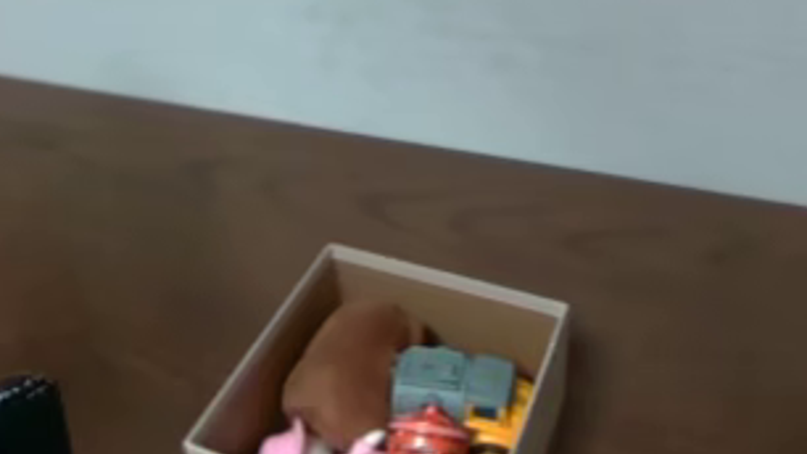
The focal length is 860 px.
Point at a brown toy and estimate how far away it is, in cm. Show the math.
Location: (338, 389)
Edge pixels: (316, 434), (397, 307)
Span in the image = √((397 − 316)² + (434 − 307)²) = 151 px
Physical span ≈ 10.0 cm
Depth = focal length × physical span ÷ span in the image = 860 × 10.0 ÷ 151 = 57.0 cm
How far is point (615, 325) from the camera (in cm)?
70.1
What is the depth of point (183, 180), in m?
0.878
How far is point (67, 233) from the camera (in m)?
0.820
